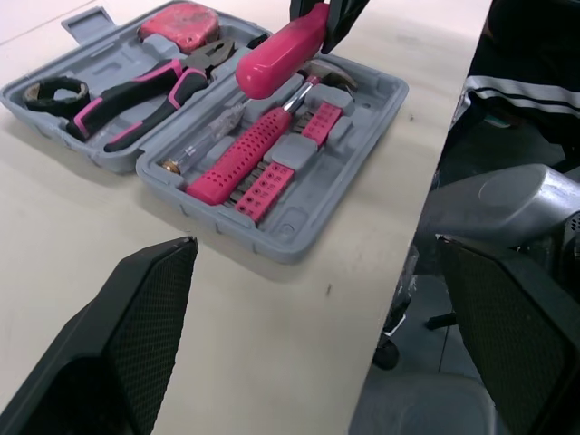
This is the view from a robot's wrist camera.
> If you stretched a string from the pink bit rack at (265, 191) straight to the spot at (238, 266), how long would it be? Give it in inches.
The straight-line distance between the pink bit rack at (265, 191) and the spot at (238, 266) is 1.8 inches.
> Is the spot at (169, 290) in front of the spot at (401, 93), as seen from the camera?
yes
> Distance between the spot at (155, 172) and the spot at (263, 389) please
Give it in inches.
The straight-line distance between the spot at (155, 172) and the spot at (263, 389) is 5.3 inches.
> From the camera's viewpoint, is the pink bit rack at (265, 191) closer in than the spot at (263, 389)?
no
